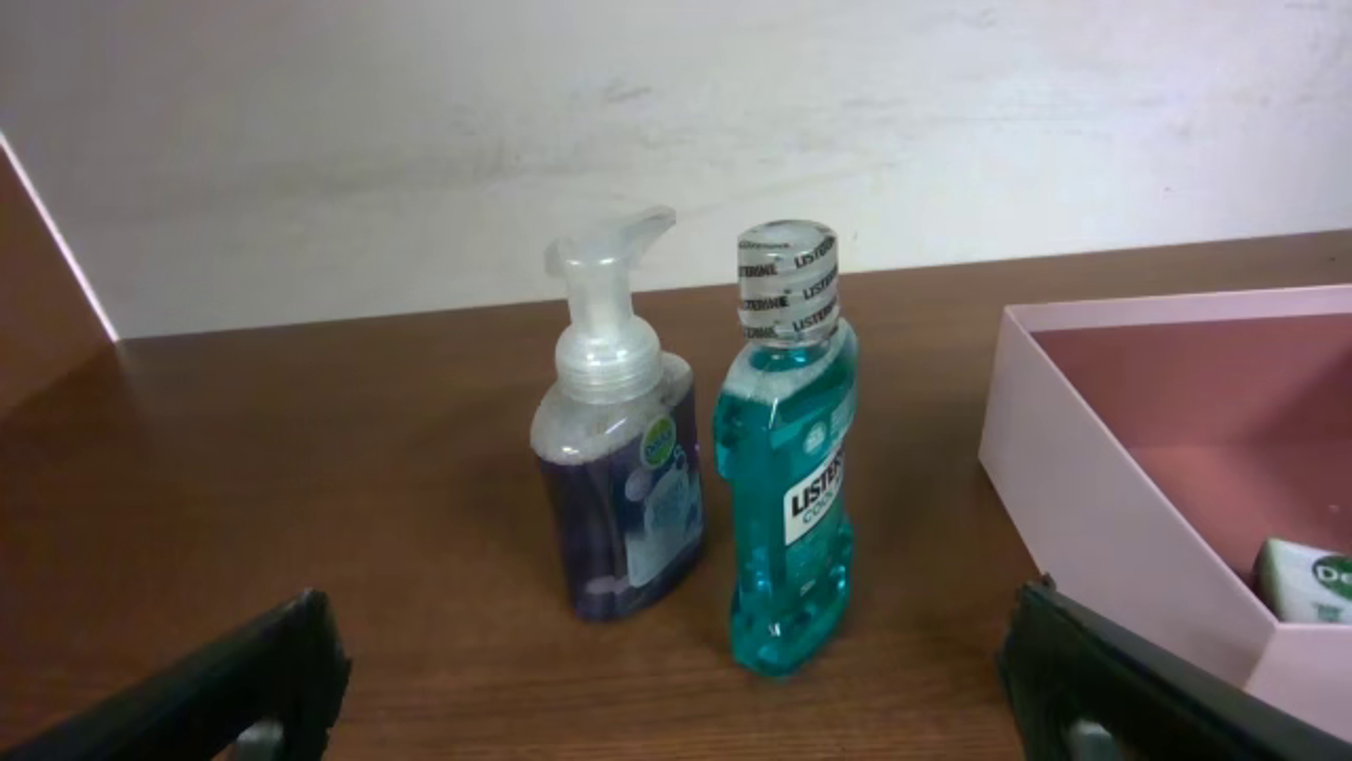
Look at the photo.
To grasp the mouthwash bottle near column 789, row 457, the gripper must open about 4 centimeters.
The z-distance from the camera to the mouthwash bottle near column 789, row 457 is 22 centimeters.
